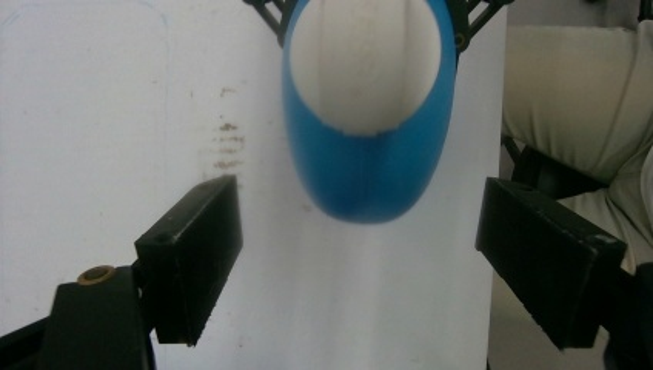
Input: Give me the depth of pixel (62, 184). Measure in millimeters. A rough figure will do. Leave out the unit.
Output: 326
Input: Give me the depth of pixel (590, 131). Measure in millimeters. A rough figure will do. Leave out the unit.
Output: 394
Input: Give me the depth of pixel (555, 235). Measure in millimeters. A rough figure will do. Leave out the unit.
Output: 72
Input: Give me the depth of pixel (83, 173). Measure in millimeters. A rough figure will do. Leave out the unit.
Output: 323
